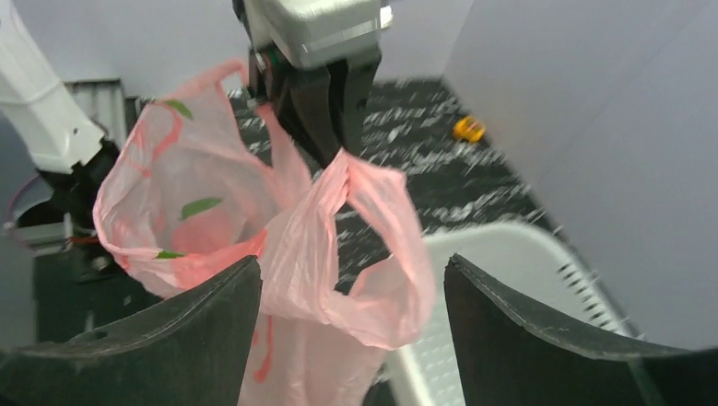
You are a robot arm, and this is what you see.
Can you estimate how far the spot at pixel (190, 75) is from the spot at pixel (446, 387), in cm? I get 72.8 cm.
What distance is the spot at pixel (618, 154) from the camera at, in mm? Around 658 mm.
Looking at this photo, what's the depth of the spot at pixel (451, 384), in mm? The depth is 545 mm.
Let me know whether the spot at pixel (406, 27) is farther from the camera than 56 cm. Yes
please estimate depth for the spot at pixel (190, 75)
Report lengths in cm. 79.6 cm from the camera.
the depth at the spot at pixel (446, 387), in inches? It's about 21.3 in away.
